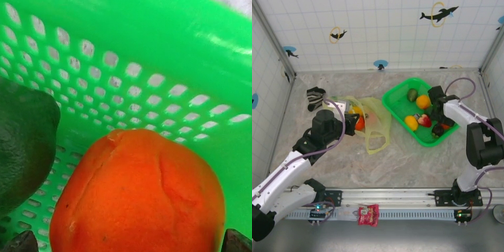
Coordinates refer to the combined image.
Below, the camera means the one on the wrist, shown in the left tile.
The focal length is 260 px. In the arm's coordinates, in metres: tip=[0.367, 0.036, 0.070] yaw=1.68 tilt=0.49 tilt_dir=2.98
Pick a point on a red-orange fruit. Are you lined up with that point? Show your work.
Red-orange fruit: at (139, 216)
Spot straight below the gripper: (130, 245)
Gap right in the picture: about 0.002 m
Gap up in the picture: about 0.012 m
Picture right, in the arm's axes = (cos(yaw), sin(yaw)) = (cos(1.68), sin(1.68)) = (-0.109, 0.994)
Picture up, in the arm's axes = (-sin(yaw), cos(yaw)) = (-0.994, -0.109)
Move = gap right * picture right + gap up * picture up = 0.002 * (-0.109, 0.994) + 0.012 * (-0.994, -0.109) = (-0.012, 0.001) m
Target = tip + move = (0.367, 0.036) + (-0.012, 0.001) = (0.355, 0.037) m
Length of the move = sqrt((-0.012)^2 + 0.001^2) = 0.012 m
Lined up (within 0.02 m)? 0.012 < 0.02, so yes
